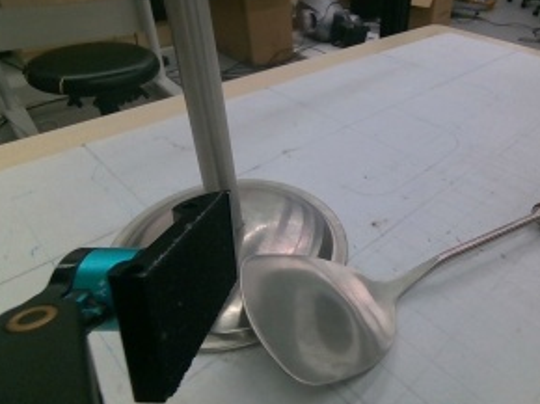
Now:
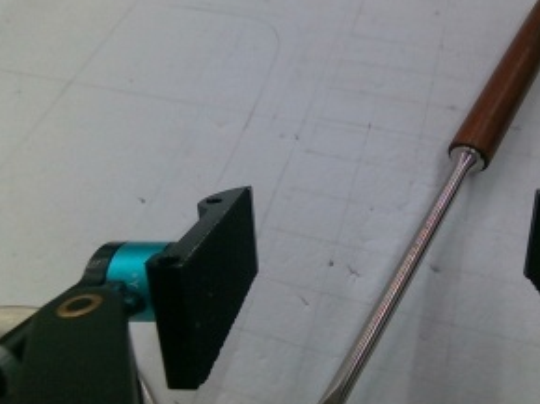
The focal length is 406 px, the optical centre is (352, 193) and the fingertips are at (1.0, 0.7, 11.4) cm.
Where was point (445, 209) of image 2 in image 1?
[513, 229]
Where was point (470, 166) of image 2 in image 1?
out of view
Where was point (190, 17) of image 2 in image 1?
[415, 121]
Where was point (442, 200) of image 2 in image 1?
[513, 224]
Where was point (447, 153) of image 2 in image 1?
[531, 210]
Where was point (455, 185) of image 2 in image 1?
[528, 220]
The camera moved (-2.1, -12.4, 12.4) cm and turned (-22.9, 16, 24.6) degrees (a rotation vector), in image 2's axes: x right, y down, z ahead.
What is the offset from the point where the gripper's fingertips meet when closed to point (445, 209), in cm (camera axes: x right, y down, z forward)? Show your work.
Match in image 1: (513, 229)
Lens distortion: small
Without the rotation = (513, 229) rotated by (22.9, -16, -24.6) degrees = (366, 21)
Parallax in y = 21 - 209 = -188 px
Pixels from centre = 21 - 193 = -172 px
Depth = (focal length * move down - pixels from centre * move ahead) / parallax = (406 * (-12.4) - (-172) * 12.4) / (-188) = (-5034.4 - (-2132.8)) / (-188) = -2901.6 / (-188) = 15.4 cm
Right of the camera = (x - centre x) * depth / focal length = (445 - 352) * 15.4 / 406 = 3.5 cm
Down from the camera = (y - centre y) * depth / focal length = (209 - 193) * 15.4 / 406 = 0.6 cm
From the fingertips = (right, down, depth) - fingertips = (3.5, 0.6, 15.4) - (1.0, 0.7, 11.4) = (2.5, -0.1, 4.0) cm
Between the fingers? no
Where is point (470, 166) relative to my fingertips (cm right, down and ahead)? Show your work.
Match in image 1: out of view, so can't triangulate
Depth by eye ~ 15.7 cm
Right of the camera = (x - centre x) * depth / focal length = (470 - 352) * 15.7 / 406 = 4.6 cm
Down from the camera = (y - centre y) * depth / focal length = (166 - 193) * 15.7 / 406 = -1.0 cm
From the fingertips = (right, down, depth) - fingertips = (4.6, -1.0, 15.7) - (1.0, 0.7, 11.4) = (3.6, -1.7, 4.3) cm
Between the fingers? no
